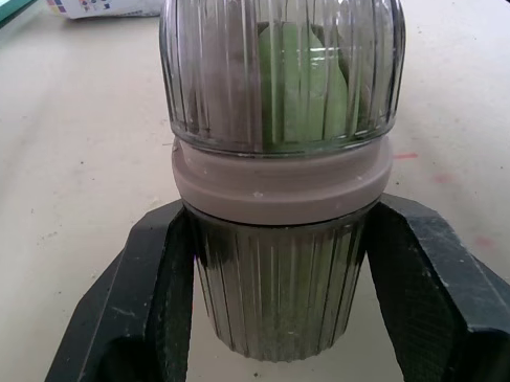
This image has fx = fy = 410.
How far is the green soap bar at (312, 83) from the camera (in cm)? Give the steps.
Physical size ≈ 1.4 cm
Endpoints: (261, 87), (345, 82)
Size in pixels = sqrt((345 - 261)^2 + (87 - 82)^2) = 84 px
Depth = focal length * physical size / size in pixels = 410 * 1.4 / 84 = 6.8 cm
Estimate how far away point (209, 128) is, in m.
0.07
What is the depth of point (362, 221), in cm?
8.0
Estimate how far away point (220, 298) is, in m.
0.09
